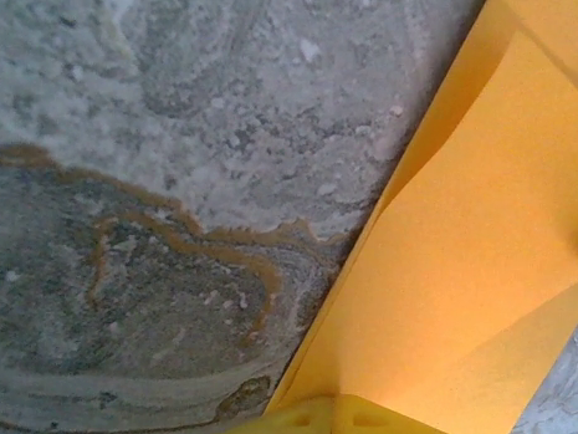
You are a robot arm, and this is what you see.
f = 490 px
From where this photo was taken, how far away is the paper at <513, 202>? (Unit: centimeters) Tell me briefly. Around 9.0 centimeters.
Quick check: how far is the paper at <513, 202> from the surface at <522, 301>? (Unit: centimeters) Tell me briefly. About 3.0 centimeters apart.
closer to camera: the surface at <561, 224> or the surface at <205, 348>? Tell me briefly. The surface at <205, 348> sits closer.
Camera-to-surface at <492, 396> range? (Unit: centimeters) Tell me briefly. Its depth is about 12.2 centimeters.
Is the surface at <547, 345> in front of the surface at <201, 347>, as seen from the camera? nope
